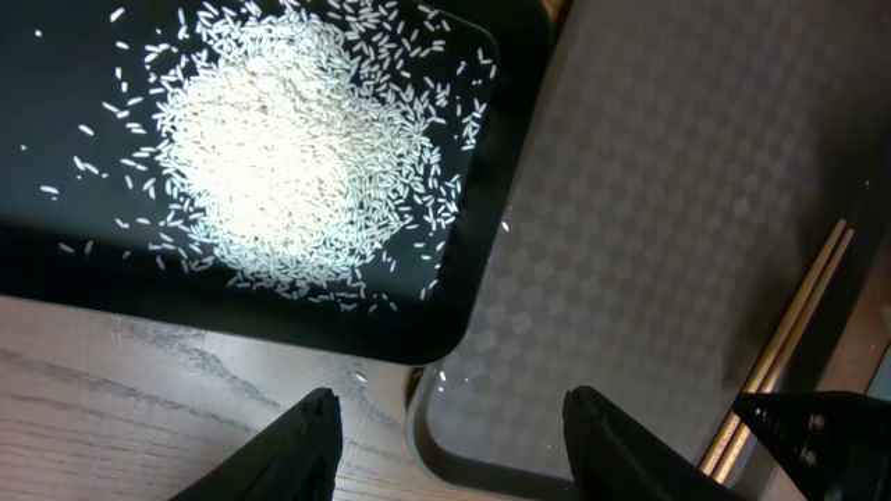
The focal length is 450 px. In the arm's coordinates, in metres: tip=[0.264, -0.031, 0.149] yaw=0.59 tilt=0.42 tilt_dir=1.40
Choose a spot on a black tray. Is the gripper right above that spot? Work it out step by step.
Black tray: at (60, 64)
Going straight down, the gripper lands at: (361, 269)
Gap right in the picture: about -0.126 m
Gap up in the picture: about 0.095 m
Picture right, in the arm's axes = (cos(yaw), sin(yaw)) = (cos(0.59), sin(0.59)) = (0.831, 0.556)
Picture up, in the arm's axes = (-sin(yaw), cos(yaw)) = (-0.556, 0.831)
Move = gap right * picture right + gap up * picture up = -0.126 * (0.831, 0.556) + 0.095 * (-0.556, 0.831) = (-0.158, 0.009) m
Target = tip + move = (0.264, -0.031) + (-0.158, 0.009) = (0.106, -0.022) m
Length of the move = sqrt((-0.158)^2 + 0.009^2) = 0.158 m
Lined up (within 0.02 m)? 0.158 >= 0.02, so no
